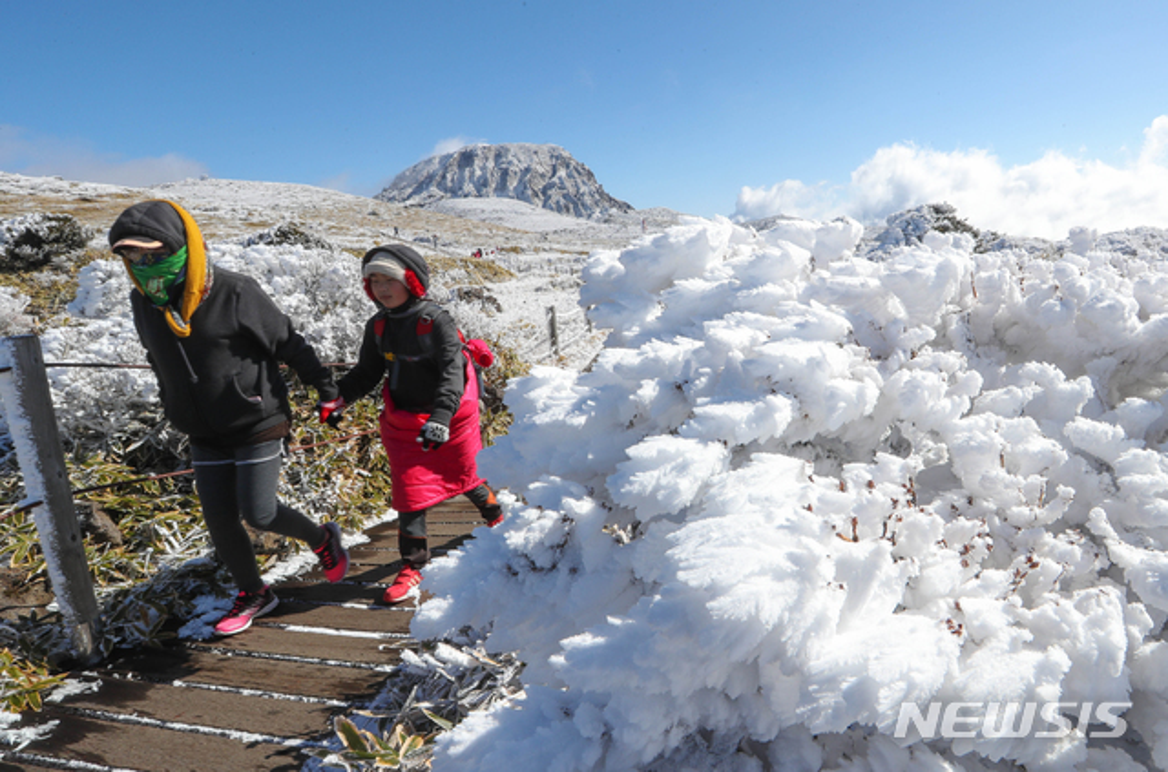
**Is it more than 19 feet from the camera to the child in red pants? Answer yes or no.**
no

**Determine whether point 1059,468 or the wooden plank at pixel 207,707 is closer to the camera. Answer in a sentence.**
Between point 1059,468 and the wooden plank at pixel 207,707, the one closer to the camera is point 1059,468.

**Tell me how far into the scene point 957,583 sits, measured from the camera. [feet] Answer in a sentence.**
From the look of it, point 957,583 is 4.3 feet from the camera.

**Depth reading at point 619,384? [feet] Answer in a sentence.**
Point 619,384 sits 5.0 feet from the camera.

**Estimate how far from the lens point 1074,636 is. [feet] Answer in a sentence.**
In camera coordinates, point 1074,636 has a depth of 4.1 feet.

